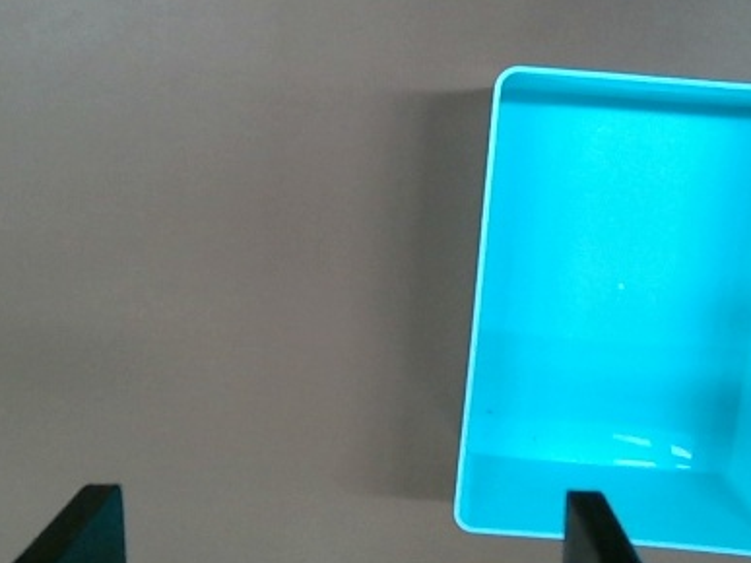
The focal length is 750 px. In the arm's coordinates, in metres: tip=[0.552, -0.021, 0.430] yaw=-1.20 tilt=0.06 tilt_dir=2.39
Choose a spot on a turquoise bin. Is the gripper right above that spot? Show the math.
Turquoise bin: pixel (670, 218)
Spot straight below the gripper: (408, 234)
Error right in the image ≈ 0.194 m
Error up in the image ≈ 0.009 m
Image right, in the arm's axes = (cos(yaw), sin(yaw)) = (cos(-1.20), sin(-1.20)) = (0.362, -0.932)
Image up, in the arm's axes = (-sin(yaw), cos(yaw)) = (0.932, 0.362)
Move = error right × image right + error up × image up = 0.194 × (0.362, -0.932) + 0.009 × (0.932, 0.362) = (0.079, -0.178) m
New position = tip + move = (0.552, -0.021) + (0.079, -0.178) = (0.631, -0.199) m
Length of the move = √(0.079² + (-0.178)²) = 0.195 m
Lined up (within 0.02 m)? 0.195 ≥ 0.02, so no
